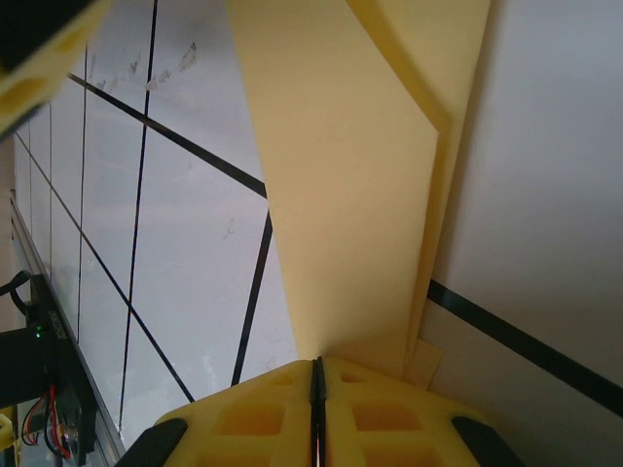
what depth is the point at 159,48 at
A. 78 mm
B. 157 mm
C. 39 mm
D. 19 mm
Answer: B
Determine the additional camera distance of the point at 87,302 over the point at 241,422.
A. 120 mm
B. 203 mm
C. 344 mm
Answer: B
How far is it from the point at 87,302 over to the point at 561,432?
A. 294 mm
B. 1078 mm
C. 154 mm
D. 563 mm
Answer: A
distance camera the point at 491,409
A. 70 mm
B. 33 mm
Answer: A
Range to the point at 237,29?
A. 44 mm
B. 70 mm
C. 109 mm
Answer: C
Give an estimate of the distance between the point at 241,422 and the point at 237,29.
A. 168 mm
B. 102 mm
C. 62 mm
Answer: B
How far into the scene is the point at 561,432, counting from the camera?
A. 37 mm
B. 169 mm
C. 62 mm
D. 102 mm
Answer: C
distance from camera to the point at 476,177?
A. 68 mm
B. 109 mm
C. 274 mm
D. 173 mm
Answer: A
